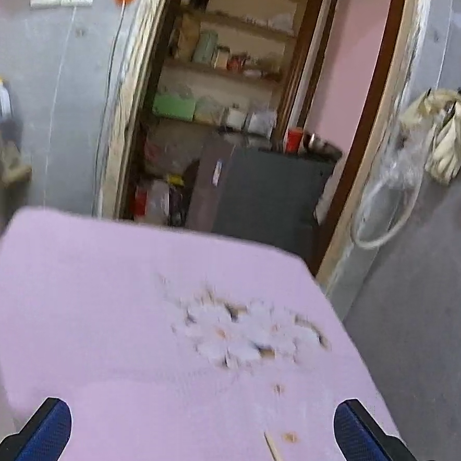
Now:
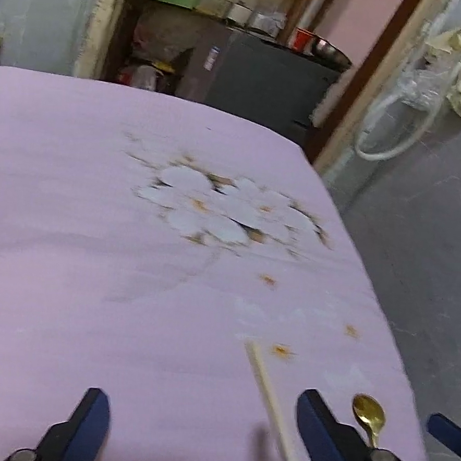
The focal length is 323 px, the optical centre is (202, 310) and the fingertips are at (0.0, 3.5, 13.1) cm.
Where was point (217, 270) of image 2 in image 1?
[240, 386]
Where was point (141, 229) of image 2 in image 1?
[178, 359]
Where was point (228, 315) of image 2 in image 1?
[250, 421]
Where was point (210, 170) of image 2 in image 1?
[228, 301]
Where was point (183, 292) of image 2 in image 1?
[215, 407]
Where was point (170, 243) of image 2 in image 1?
[202, 369]
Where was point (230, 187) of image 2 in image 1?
[244, 315]
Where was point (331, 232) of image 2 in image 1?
[330, 335]
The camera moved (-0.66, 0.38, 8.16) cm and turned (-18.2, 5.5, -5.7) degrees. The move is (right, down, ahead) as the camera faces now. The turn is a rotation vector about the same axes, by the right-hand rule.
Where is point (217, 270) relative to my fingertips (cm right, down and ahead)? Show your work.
In image 1: (240, 386)
Lens distortion: too large to triangulate
Depth by eye ≈ 20.5 cm
Right of the camera = (x - centre x) * depth / focal length = (217 - 202) * 20.5 / 323 = 1.0 cm
Down from the camera = (y - centre y) * depth / focal length = (270 - 310) * 20.5 / 323 = -2.5 cm
Offset = (right, down, depth) - fingertips = (1.0, -2.5, 20.5) - (0.0, 3.5, 13.1) = (1.0, -6.0, 7.4) cm
Would the fingertips close on that exact spot? no
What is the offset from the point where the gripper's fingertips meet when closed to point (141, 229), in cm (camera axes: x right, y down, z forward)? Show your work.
In image 1: (178, 359)
Lens distortion: too large to triangulate
Depth by eye ≈ 20.7 cm
Right of the camera ≈ -4.1 cm
Down from the camera ≈ -5.4 cm
Offset = (right, down, depth) - fingertips = (-4.1, -5.4, 20.7) - (0.0, 3.5, 13.1) = (-4.1, -8.9, 7.6) cm
Would the fingertips close on that exact spot? no
